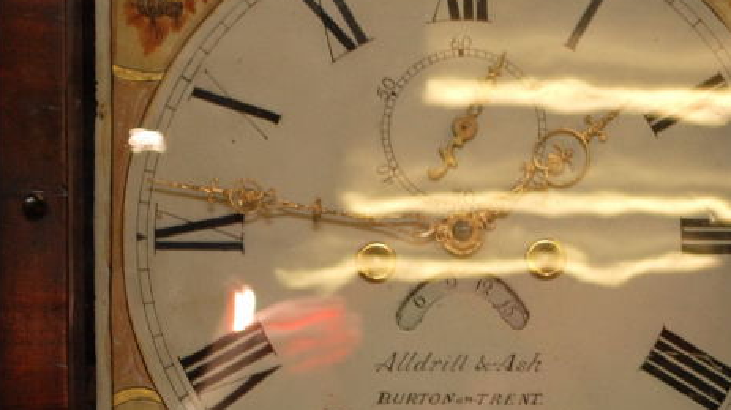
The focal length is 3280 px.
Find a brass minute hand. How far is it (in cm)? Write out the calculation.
Pixel: (395, 223)
Opposite edges: (155, 185), (483, 235)
Size in the image = sqrt((483 - 155)^2 + (235 - 185)^2) = 332 px
True size ≈ 16.5 cm
Depth = focal length * true size / size in the image = 3280 * 16.5 / 332 = 163.0 cm
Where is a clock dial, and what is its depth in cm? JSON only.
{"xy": [463, 242], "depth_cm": 163.0}
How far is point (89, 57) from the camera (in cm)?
163.2
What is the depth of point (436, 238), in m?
1.630
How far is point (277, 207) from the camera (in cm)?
163.2
